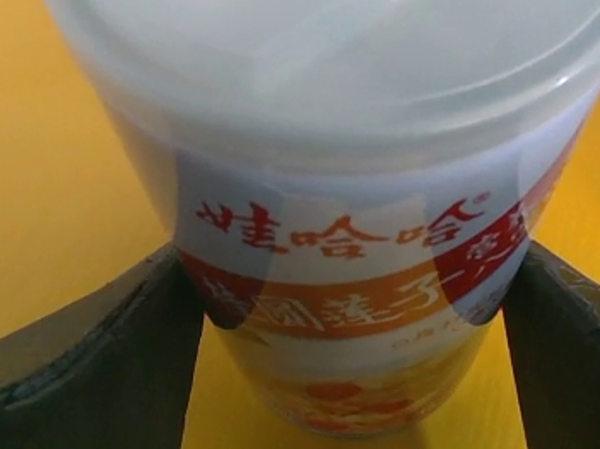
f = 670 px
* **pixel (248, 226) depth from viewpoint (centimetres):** 7.6
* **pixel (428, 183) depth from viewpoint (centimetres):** 6.6
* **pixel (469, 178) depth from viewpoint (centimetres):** 6.7
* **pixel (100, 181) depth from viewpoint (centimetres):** 19.7
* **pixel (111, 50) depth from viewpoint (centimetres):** 6.6
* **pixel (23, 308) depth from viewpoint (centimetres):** 18.0
